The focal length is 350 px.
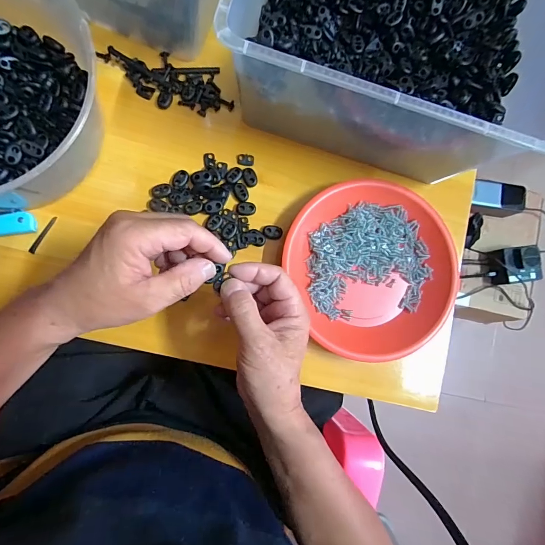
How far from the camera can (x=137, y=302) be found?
0.801ft

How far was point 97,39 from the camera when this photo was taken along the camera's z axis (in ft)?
1.251

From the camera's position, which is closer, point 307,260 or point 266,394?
point 266,394

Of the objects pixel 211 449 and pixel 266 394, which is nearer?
pixel 266 394

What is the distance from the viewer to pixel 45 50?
0.355 meters

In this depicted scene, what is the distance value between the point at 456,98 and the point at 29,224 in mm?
452

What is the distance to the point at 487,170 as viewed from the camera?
3.671 ft

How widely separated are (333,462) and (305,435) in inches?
2.12

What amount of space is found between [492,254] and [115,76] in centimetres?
71.5

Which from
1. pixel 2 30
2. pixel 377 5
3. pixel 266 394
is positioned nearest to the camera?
pixel 266 394

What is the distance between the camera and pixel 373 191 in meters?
0.395

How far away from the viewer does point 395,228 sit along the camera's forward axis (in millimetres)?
404

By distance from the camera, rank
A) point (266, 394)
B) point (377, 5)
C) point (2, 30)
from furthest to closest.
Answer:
1. point (377, 5)
2. point (2, 30)
3. point (266, 394)

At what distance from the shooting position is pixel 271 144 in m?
0.414

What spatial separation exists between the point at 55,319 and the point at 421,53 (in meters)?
0.434

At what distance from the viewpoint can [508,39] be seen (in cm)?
37.8

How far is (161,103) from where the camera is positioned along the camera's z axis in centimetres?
39.2

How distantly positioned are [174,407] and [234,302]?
21.1 centimetres

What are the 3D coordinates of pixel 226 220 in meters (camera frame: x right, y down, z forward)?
(-0.051, -0.057, 0.386)

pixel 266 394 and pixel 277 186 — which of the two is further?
pixel 277 186

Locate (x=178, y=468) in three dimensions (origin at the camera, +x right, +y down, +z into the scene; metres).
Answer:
(-0.090, 0.189, 0.325)

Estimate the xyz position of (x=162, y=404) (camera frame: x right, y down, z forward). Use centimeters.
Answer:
(-13.3, 16.0, 40.9)

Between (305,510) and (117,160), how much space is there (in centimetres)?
39.9
